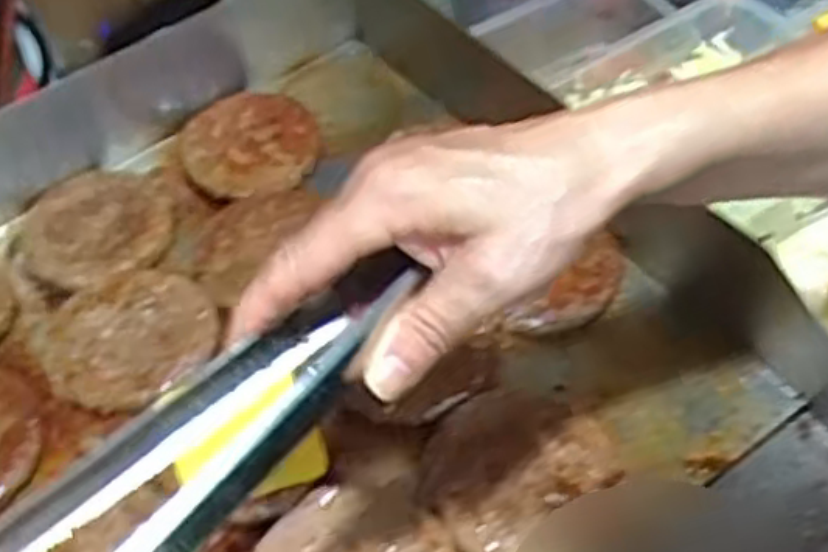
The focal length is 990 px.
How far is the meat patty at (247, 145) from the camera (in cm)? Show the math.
Edge pixels: (175, 145), (321, 145)
Physical size ~ 9.8 cm
Size in pixels = 321 - 175 = 146 px
Distance = focal length * physical size / size in pixels = 990 * 9.8 / 146 = 66.5 cm
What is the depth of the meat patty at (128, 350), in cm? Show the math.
Edge pixels: (49, 385), (215, 303)
Physical size ~ 10.8 cm
Size in pixels = sqrt((215 - 49)**2 + (385 - 303)**2) = 185 px
Distance = focal length * physical size / size in pixels = 990 * 10.8 / 185 = 57.8 cm
